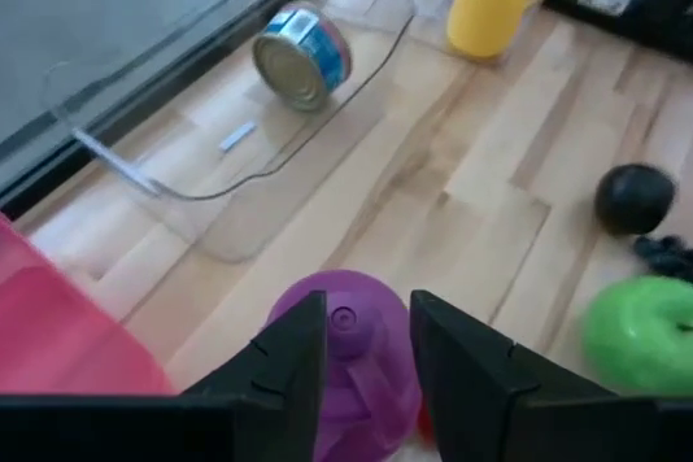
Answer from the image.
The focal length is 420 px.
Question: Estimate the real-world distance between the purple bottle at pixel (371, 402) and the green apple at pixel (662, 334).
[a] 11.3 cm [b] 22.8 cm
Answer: b

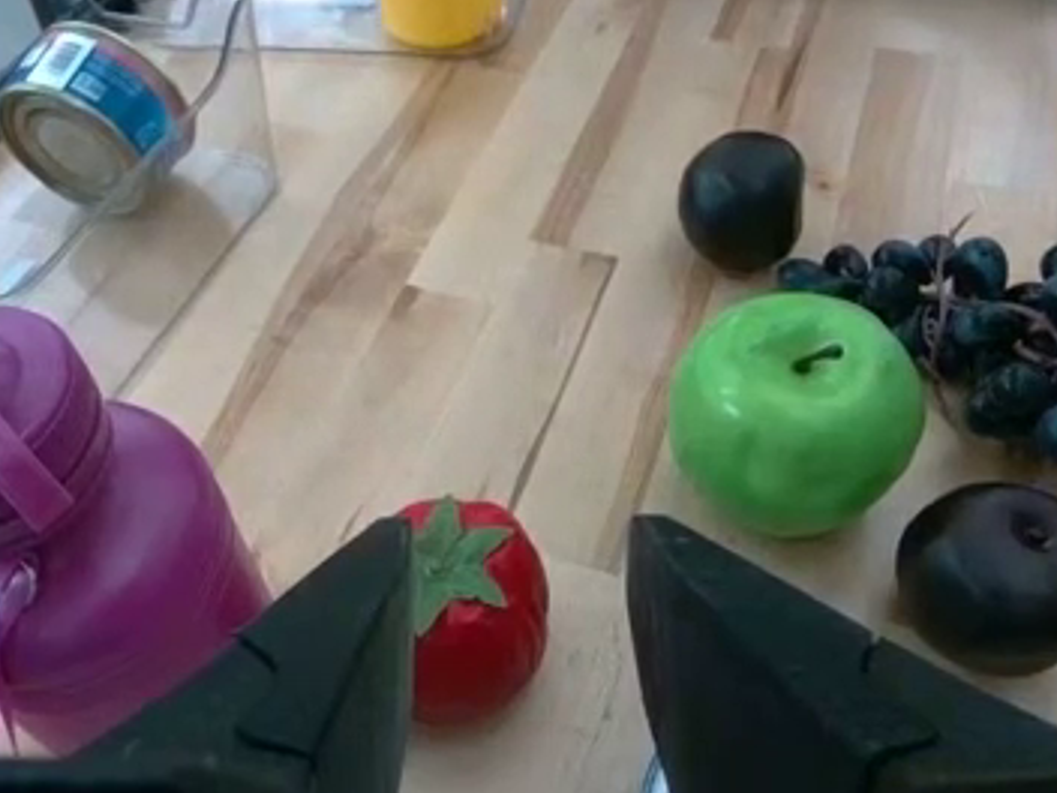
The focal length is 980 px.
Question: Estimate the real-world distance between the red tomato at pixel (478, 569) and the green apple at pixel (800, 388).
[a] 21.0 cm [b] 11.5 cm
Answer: b

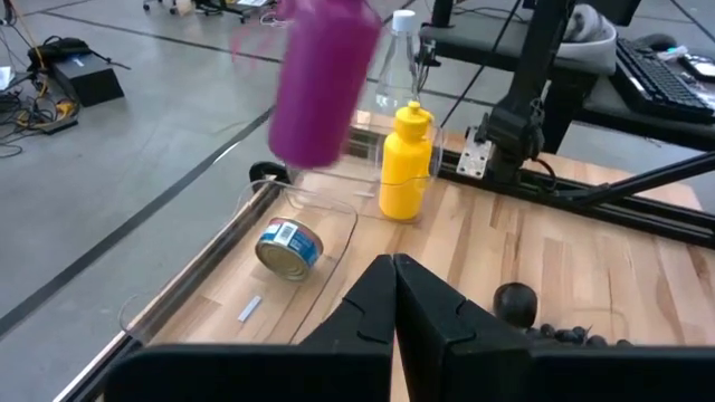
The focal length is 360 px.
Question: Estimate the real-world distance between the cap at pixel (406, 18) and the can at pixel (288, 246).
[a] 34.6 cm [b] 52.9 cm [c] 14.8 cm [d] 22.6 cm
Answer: a

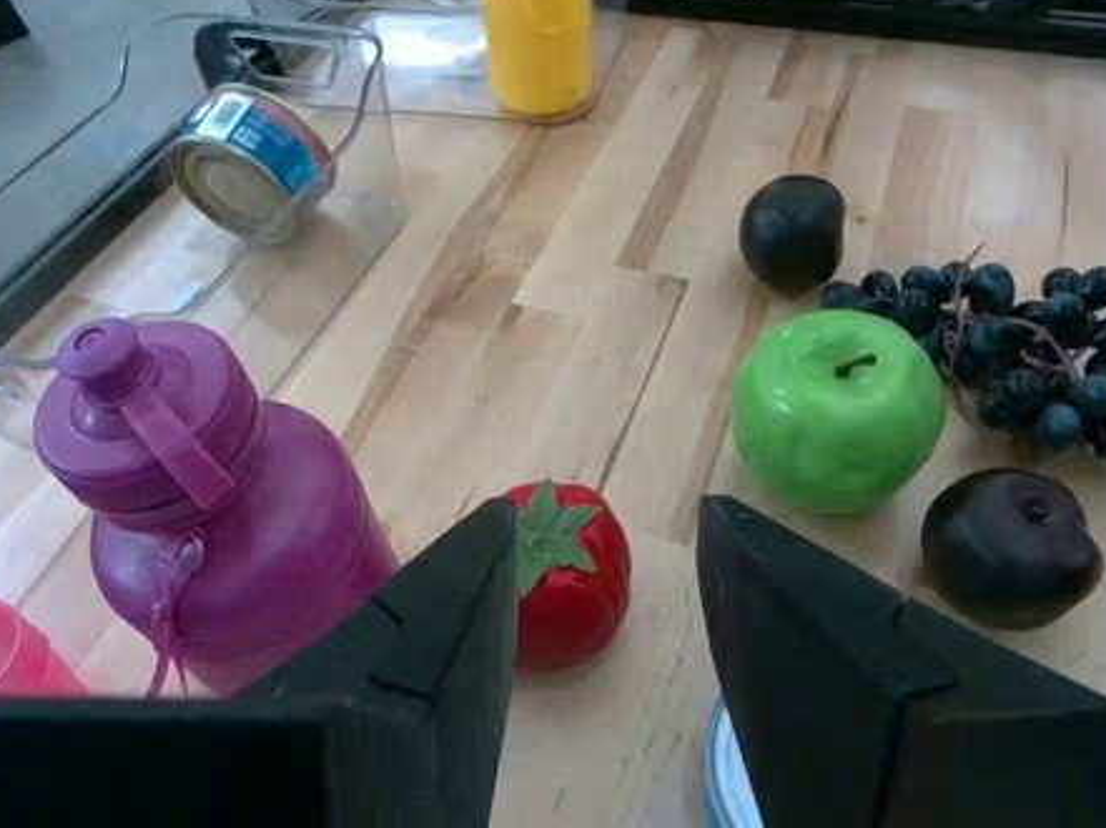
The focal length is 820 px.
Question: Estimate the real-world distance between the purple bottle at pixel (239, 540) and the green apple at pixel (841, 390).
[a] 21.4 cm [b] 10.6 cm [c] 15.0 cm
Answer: a

